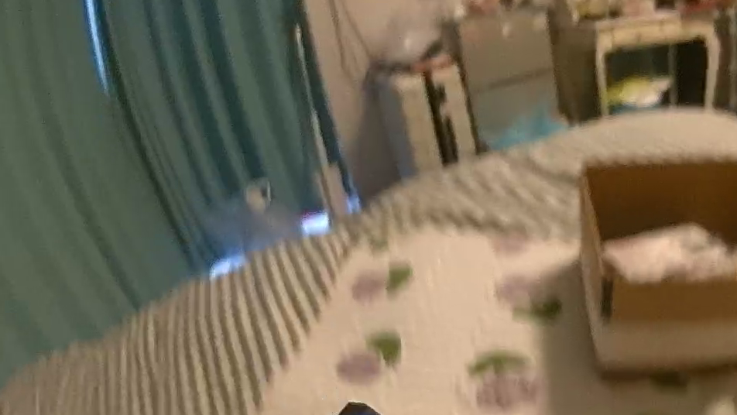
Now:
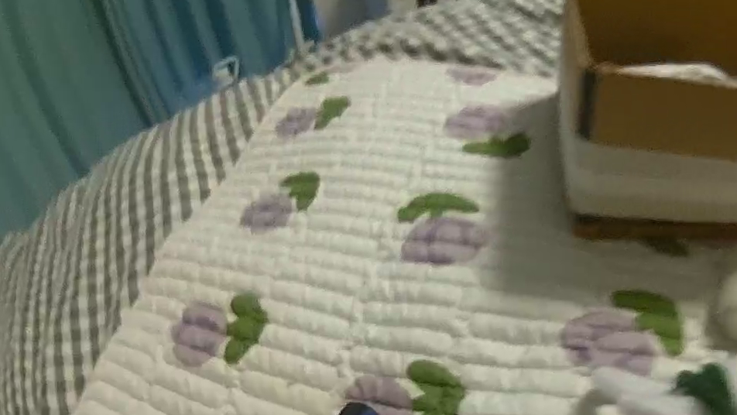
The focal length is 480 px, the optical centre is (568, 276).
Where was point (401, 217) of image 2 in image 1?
[471, 370]
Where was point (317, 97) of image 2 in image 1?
[382, 265]
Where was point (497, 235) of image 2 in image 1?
[546, 383]
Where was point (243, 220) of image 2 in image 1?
[340, 373]
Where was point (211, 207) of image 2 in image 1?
[308, 360]
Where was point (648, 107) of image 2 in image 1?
[648, 297]
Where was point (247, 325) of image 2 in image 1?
out of view
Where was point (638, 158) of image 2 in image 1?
[644, 329]
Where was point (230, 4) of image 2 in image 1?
[256, 127]
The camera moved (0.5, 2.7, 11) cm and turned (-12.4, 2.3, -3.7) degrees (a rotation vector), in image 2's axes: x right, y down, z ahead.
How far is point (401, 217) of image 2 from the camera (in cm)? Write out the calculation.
Same point in image 1: (471, 370)
Lens distortion: too large to triangulate
Depth ~ 28.7 cm
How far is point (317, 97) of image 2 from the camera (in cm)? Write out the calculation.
Same point in image 1: (382, 265)
Lens distortion: too large to triangulate
Depth ~ 36.7 cm
